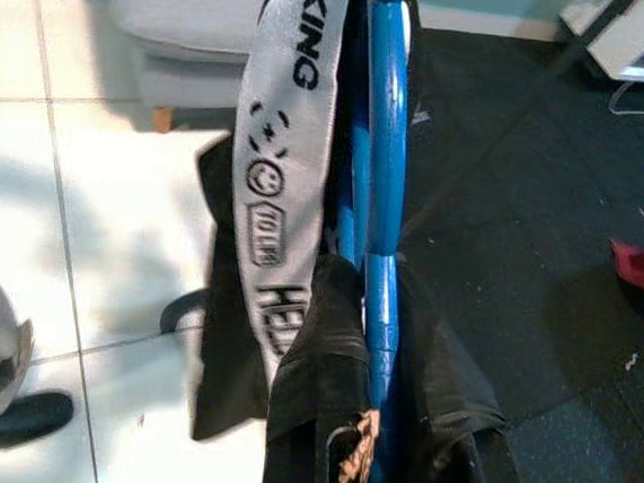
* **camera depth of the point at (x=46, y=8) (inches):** 42.1
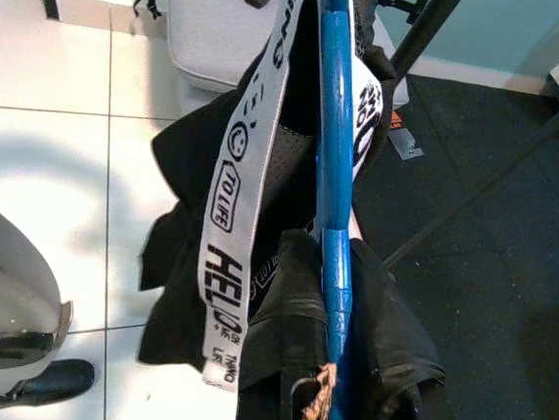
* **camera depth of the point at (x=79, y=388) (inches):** 26.6
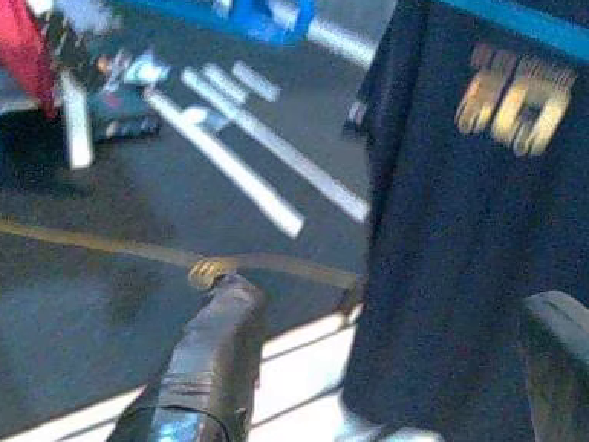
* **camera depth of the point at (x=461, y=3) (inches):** 23.5
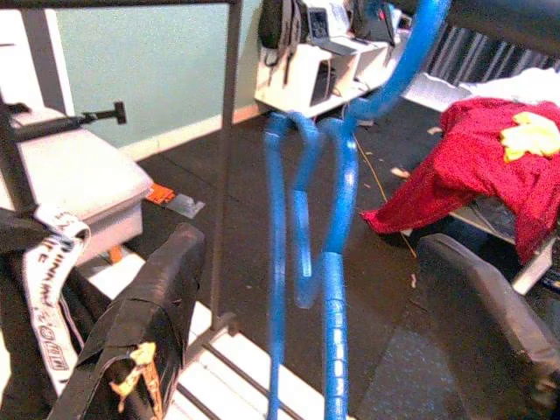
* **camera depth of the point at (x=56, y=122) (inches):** 37.4
